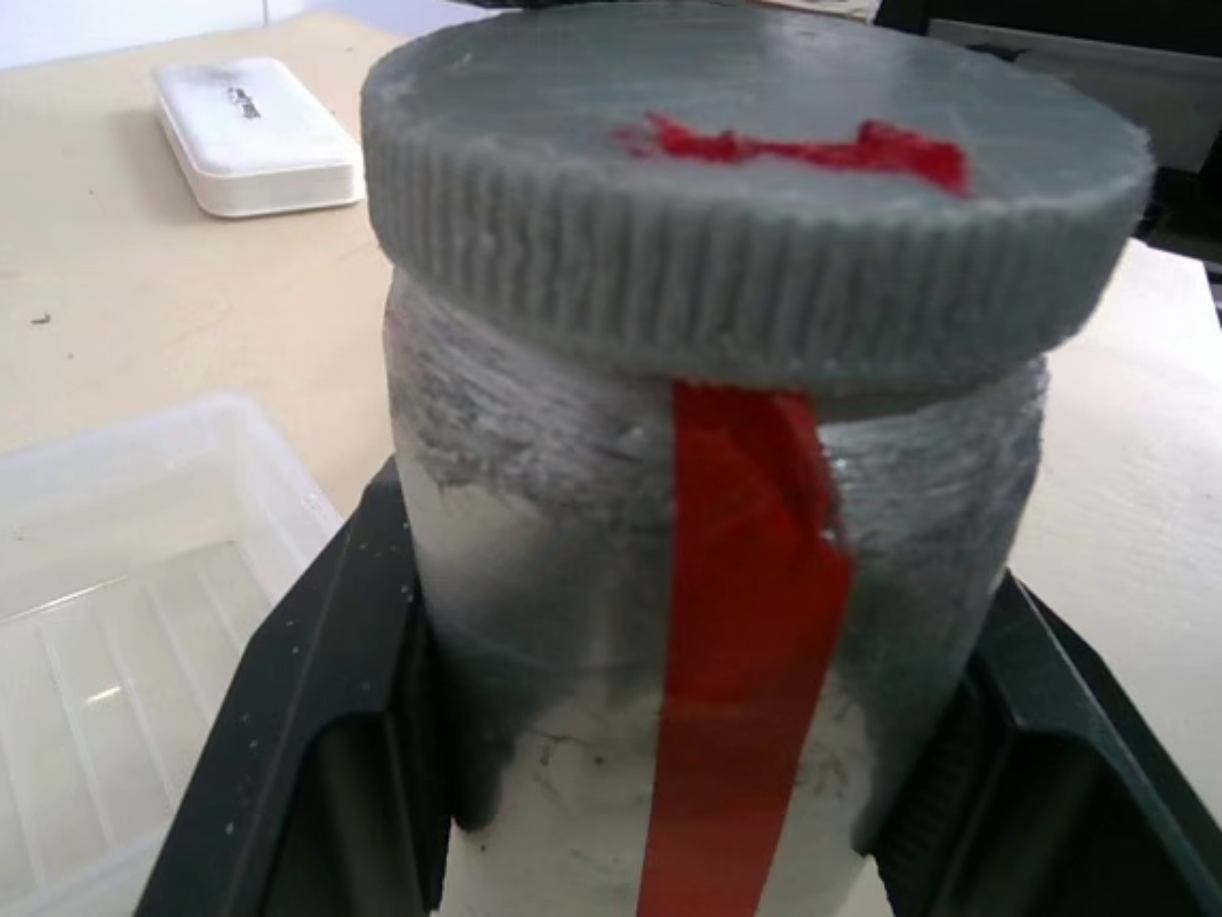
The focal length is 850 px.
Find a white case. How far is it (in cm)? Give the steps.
Position in the image: (259, 146)
Edges: (171, 145), (338, 125)
Span in the image = sqrt((338 - 171)**2 + (145 - 125)**2) = 168 px
Physical span ~ 8.4 cm
Distance from the camera = focal length * physical span / span in the image = 850 * 8.4 / 168 = 42.5 cm
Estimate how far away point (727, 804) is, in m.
0.061
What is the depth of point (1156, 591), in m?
0.281
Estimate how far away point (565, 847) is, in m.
0.065
